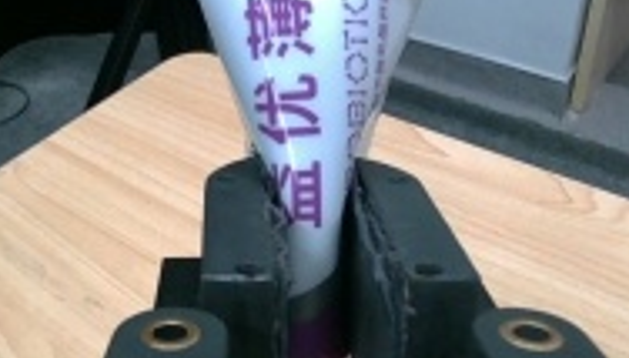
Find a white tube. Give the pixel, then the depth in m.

(312, 25), 0.08m

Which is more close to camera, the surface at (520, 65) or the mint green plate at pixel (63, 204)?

Can't see any mint green plate

